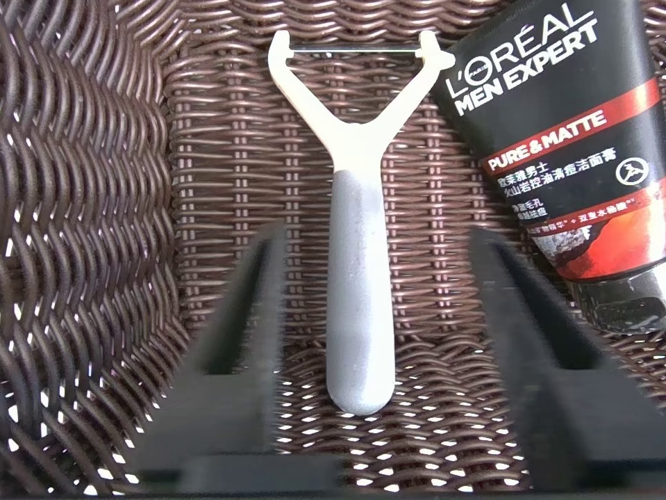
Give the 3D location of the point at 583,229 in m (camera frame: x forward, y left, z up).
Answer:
(0.164, -0.093, 0.007)

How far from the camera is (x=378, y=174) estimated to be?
0.511 feet

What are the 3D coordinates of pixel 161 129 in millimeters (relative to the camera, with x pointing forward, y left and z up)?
(170, 64, 45)

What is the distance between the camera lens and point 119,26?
0.470ft

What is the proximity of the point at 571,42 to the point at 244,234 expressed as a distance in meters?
0.135

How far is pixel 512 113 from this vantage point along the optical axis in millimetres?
164

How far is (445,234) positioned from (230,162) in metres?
0.094

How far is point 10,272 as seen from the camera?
0.335 ft

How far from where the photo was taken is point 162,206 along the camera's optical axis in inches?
6.67

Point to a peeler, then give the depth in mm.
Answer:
[357,279], 143 mm

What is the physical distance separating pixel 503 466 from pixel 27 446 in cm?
13.0

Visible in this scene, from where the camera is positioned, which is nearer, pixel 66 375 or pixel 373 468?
pixel 66 375

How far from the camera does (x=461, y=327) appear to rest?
19.6cm

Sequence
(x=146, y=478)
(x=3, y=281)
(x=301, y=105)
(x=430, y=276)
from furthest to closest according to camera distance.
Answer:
(x=430, y=276), (x=301, y=105), (x=3, y=281), (x=146, y=478)

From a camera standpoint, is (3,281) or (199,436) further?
(3,281)

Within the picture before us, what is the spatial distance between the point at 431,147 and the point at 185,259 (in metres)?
0.111

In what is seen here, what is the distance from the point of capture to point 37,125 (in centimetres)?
11.0

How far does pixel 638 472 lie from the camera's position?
6.9 centimetres
